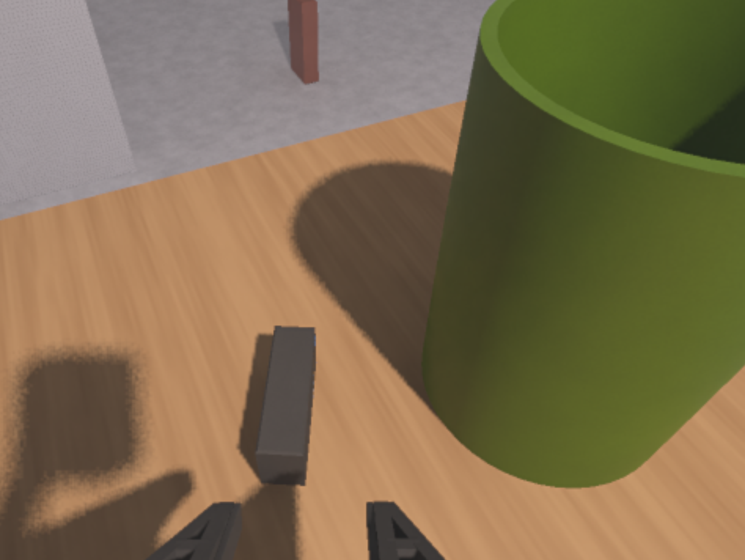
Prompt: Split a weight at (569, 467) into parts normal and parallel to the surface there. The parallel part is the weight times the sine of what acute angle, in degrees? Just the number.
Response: 88

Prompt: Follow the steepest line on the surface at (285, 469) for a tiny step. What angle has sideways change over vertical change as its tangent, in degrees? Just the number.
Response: 0

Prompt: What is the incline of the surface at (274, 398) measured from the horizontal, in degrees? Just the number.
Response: 1

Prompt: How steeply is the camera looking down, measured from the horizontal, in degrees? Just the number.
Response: 47

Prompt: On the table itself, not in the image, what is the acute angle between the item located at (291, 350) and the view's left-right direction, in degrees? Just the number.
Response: 90

